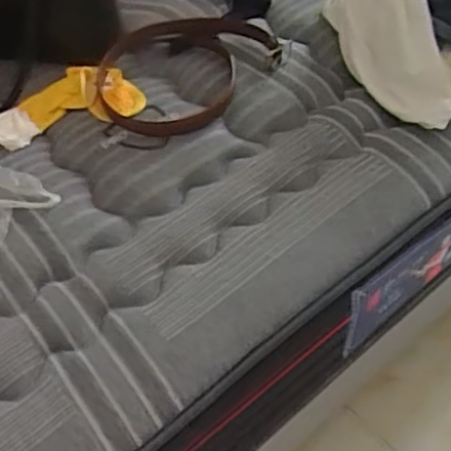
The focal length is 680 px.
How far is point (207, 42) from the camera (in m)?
1.05
